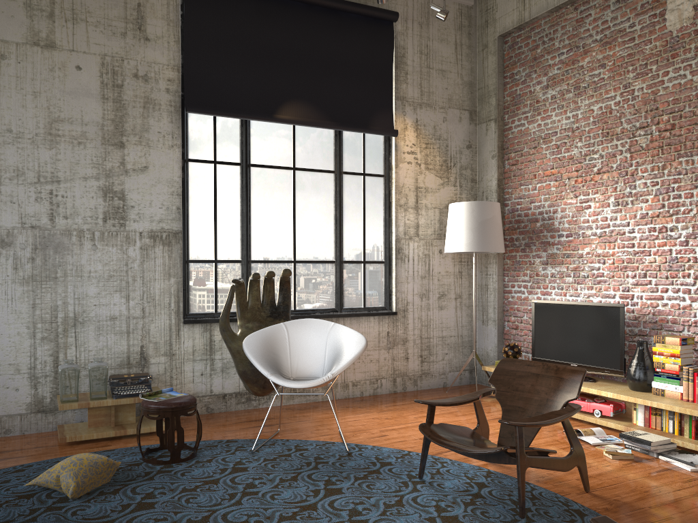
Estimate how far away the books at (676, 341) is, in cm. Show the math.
Edges: (653, 338), (694, 342)
Real size ≈ 36.0 cm
Size in the image = √((694 − 653)² + (342 − 338)²) = 41 px
Focal length ≈ 600 px
Depth = focal length × real size ÷ size in the image = 600 × 36.0 ÷ 41 = 526.8 cm
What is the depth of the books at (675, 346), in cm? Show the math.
Edges: (652, 346), (693, 347)
Real size ≈ 35.8 cm
Size in the image = √((693 − 652)² + (347 − 346)²) = 41 px
Depth = focal length × real size ÷ size in the image = 600 × 35.8 ÷ 41 = 523.9 cm
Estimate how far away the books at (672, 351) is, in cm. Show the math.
Edges: (652, 349), (693, 351)
Real size ≈ 35.5 cm
Size in the image = √((693 − 652)² + (351 − 349)²) = 41 px
Depth = focal length × real size ÷ size in the image = 600 × 35.5 ÷ 41 = 519.5 cm
